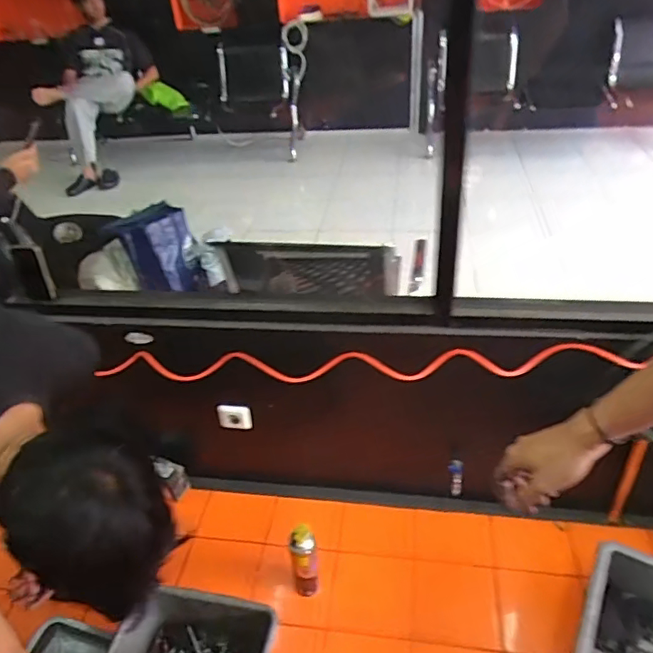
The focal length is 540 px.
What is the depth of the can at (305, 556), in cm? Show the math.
Opposite edges: (300, 525), (308, 596)
Physical size ≈ 17.0 cm
Size in pixels = √((308 − 300)² + (596 − 525)²) = 71 px
Depth = focal length × physical size / size in pixels = 540 × 17.0 / 71 = 129.3 cm
